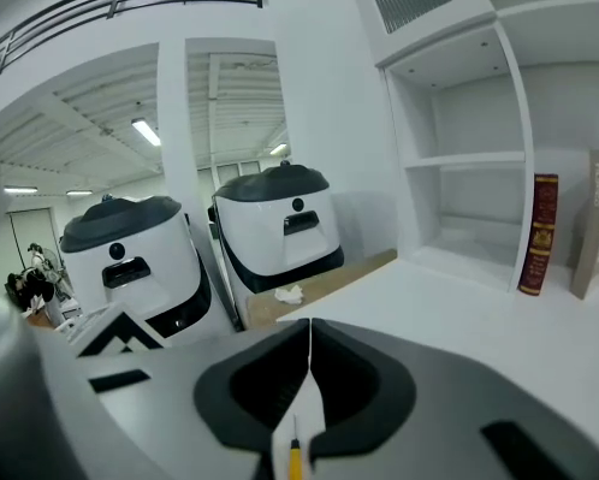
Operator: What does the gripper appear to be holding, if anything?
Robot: A thin pointed tool with a yellow part
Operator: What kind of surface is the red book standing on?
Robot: The red book is standing on a flat, smooth white surface.
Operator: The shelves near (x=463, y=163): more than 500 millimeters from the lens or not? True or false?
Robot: False.
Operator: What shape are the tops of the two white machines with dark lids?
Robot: Low and rounded, like domes
